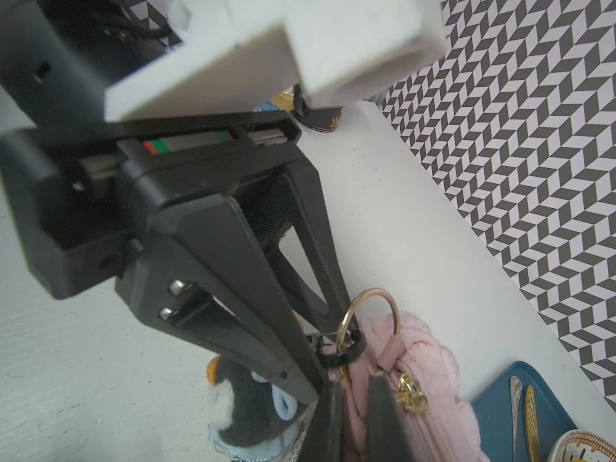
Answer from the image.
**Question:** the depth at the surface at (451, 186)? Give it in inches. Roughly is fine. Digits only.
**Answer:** 22

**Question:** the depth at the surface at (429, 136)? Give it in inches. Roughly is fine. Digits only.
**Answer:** 23

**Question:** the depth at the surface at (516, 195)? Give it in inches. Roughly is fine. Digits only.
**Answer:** 18

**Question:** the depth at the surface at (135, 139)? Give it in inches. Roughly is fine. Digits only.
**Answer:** 3

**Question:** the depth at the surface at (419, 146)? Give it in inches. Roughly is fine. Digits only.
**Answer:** 24

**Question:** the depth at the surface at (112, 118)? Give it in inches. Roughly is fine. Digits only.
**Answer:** 3

